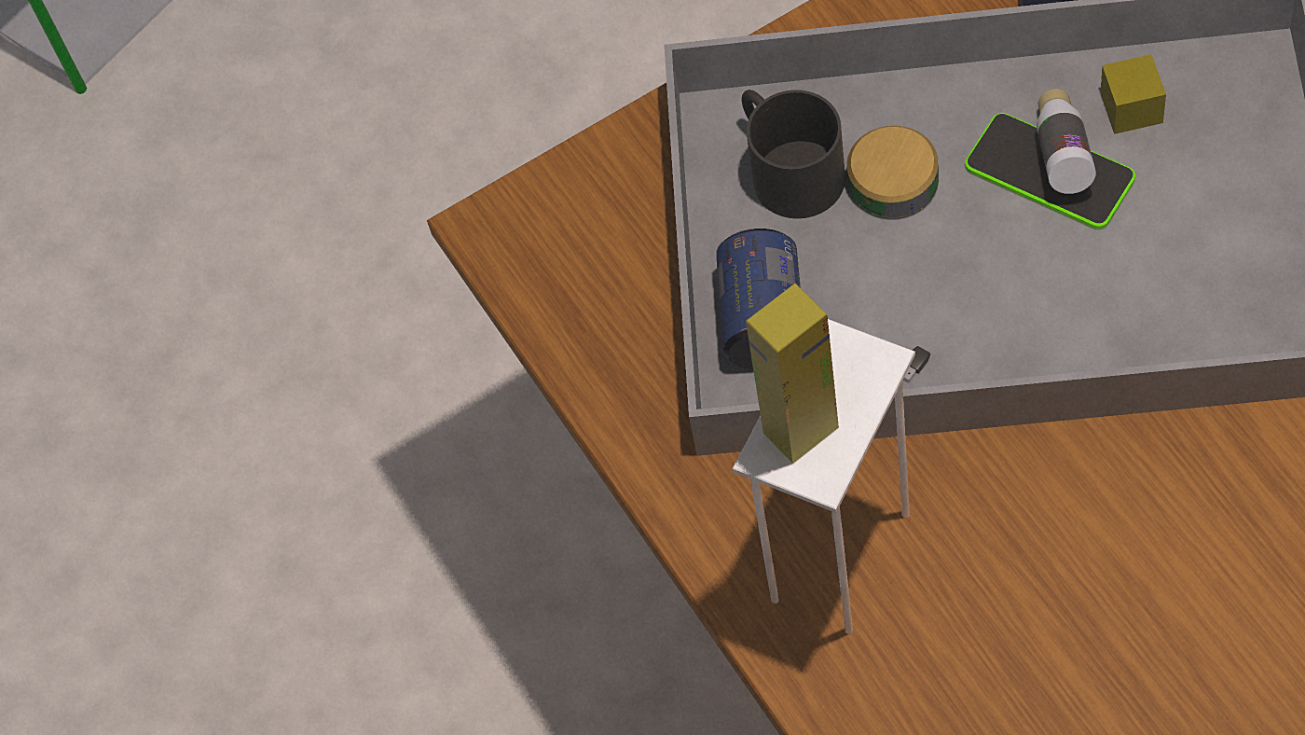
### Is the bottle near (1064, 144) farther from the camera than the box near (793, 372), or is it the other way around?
The bottle

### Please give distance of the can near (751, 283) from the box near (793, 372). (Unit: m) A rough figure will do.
0.4 m

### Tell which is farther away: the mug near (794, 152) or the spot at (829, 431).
The mug near (794, 152)

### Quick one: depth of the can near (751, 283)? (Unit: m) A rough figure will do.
2.4 m

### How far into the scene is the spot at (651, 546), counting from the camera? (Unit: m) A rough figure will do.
2.4 m

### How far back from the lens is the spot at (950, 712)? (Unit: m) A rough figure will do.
2.2 m

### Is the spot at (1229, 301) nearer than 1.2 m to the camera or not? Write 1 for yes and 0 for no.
0

